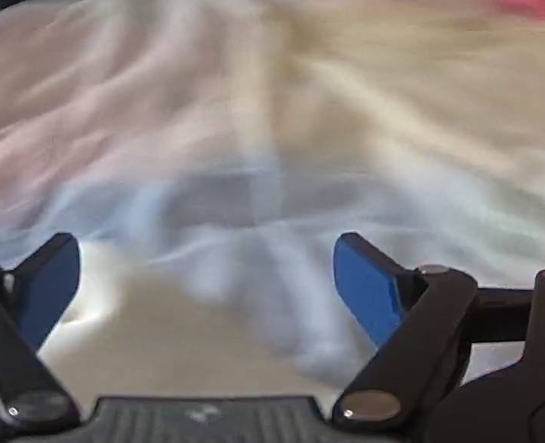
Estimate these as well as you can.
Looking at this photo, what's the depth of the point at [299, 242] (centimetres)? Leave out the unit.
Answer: 28.5
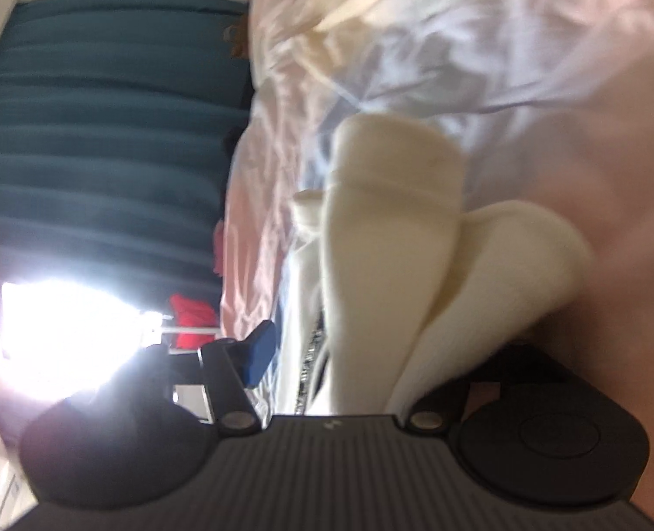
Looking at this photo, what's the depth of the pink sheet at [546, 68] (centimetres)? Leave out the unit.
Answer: 9.3
